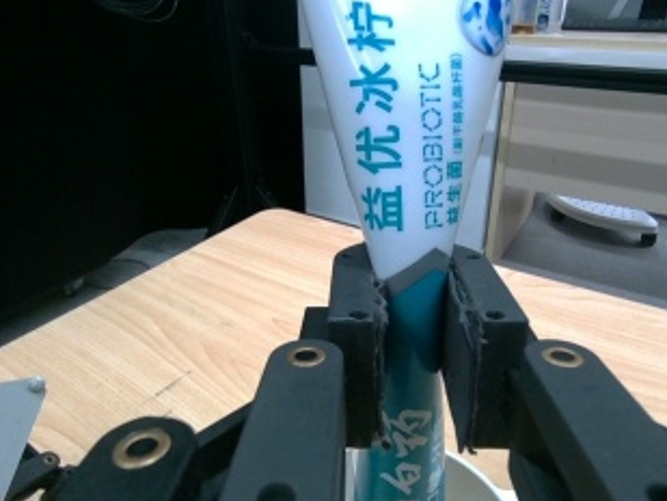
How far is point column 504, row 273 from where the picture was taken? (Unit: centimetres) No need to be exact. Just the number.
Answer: 45
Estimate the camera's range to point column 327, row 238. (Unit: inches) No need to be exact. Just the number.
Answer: 21
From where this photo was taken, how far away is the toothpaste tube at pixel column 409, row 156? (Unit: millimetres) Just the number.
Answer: 81
